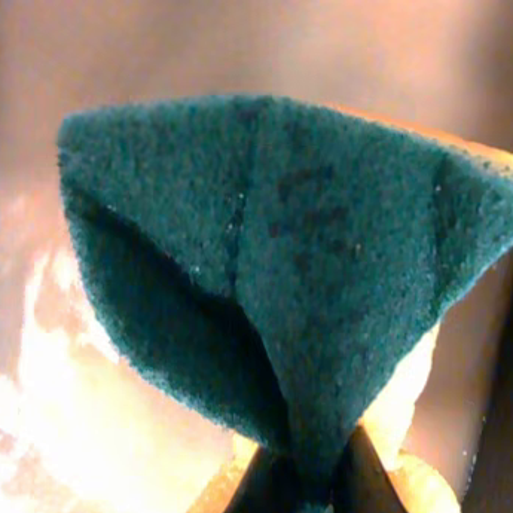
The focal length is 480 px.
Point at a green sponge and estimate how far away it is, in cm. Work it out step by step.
Location: (287, 231)
Edges: (101, 109), (415, 339)
Apparent size = sqrt((415 - 101)^2 + (339 - 109)^2) = 389 px
Real size ≈ 6.1 cm
Distance = focal length * real size / apparent size = 480 * 6.1 / 389 = 7.5 cm
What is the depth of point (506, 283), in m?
0.14
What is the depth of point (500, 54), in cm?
13.7
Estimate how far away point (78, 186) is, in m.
0.07
